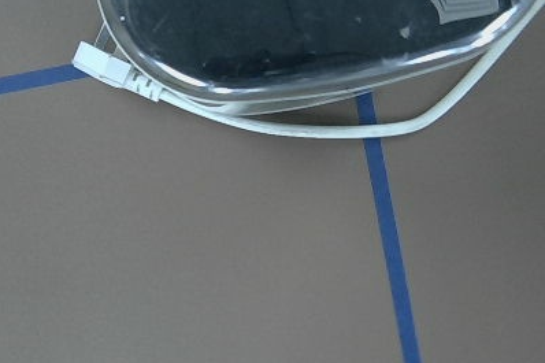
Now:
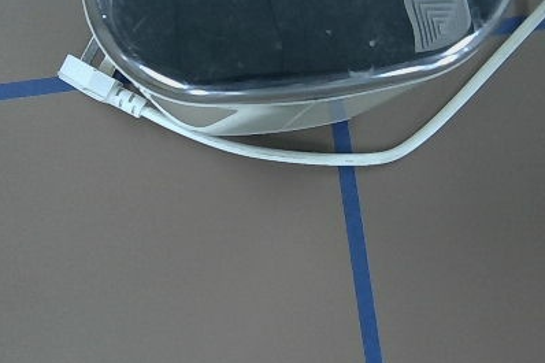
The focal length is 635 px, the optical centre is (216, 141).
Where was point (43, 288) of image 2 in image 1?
[73, 277]
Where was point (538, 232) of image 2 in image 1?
out of view
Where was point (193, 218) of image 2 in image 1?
[219, 199]
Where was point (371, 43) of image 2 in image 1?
[404, 29]
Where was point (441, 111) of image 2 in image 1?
[467, 74]
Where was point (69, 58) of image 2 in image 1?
[82, 45]
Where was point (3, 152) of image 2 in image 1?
[22, 144]
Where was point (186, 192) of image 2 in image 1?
[210, 173]
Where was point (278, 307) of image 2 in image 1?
[310, 282]
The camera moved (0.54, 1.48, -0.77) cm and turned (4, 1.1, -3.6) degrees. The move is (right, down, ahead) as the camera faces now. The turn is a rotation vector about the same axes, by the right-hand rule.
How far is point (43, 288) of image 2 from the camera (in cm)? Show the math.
Same point in image 1: (73, 277)
Lens distortion: small
Corrected for the turn = (73, 277) rotated by (-4, -1.1, 3.6) degrees = (48, 315)
Shift in y = 315 - 288 = 27 px
Pixels from centre = 315 - 141 = 174 px
Depth = (focal length * move down - pixels from centre * move ahead) / shift = (635 * 1.48 - 174 * (-0.77)) / 27 = (939.8 - (-133.98)) / 27 = 1073.78 / 27 = 39.8 cm
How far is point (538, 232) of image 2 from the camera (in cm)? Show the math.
Same point in image 1: out of view, so can't triangulate
Estimated depth ~ 39.0 cm
